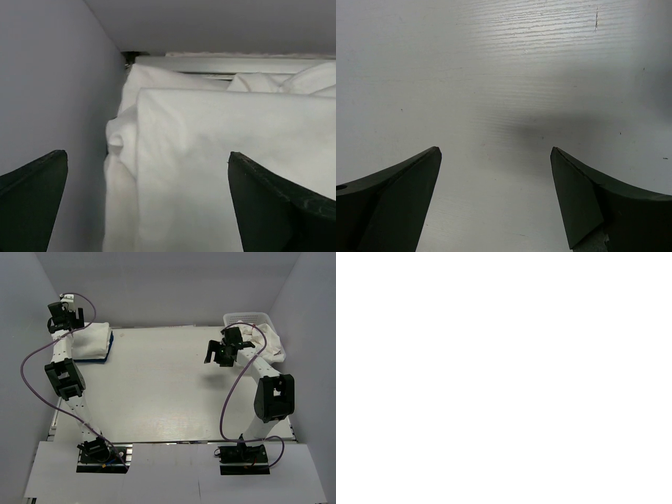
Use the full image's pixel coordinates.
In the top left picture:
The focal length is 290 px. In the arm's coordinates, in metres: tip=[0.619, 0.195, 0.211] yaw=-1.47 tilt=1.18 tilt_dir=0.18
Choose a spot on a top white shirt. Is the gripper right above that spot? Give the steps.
Top white shirt: at (213, 133)
Where the gripper would land: (174, 180)
Offset right in the picture ≈ 0.036 m
Offset up in the picture ≈ 0.041 m
Picture right, in the arm's axes = (cos(yaw), sin(yaw)) = (cos(-1.47), sin(-1.47)) = (0.101, -0.995)
Picture up, in the arm's axes = (-sin(yaw), cos(yaw)) = (0.995, 0.101)
Move = offset right × picture right + offset up × picture up = 0.036 × (0.101, -0.995) + 0.041 × (0.995, 0.101) = (0.044, -0.032) m
New position = tip + move = (0.619, 0.195) + (0.044, -0.032) = (0.663, 0.163) m
Length of the move = √(0.044² + (-0.032)²) = 0.054 m
Lined up (within 0.02 m)? 0.054 ≥ 0.02, so no
